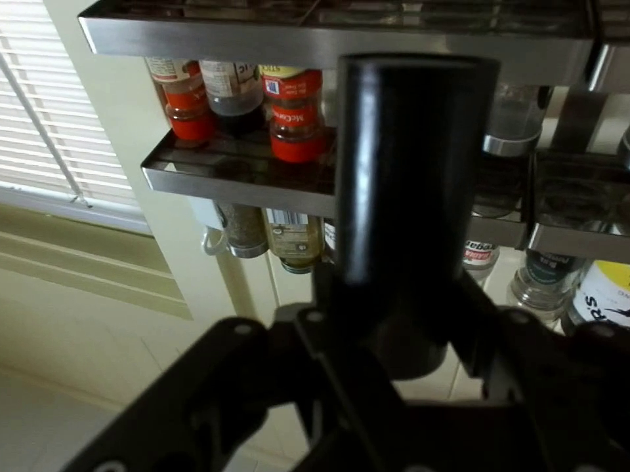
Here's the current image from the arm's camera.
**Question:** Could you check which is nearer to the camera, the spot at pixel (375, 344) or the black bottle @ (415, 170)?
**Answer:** The black bottle @ (415, 170).

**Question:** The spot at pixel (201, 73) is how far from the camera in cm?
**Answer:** 36.8 cm.

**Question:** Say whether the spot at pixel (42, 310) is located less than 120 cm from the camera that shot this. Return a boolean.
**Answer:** True

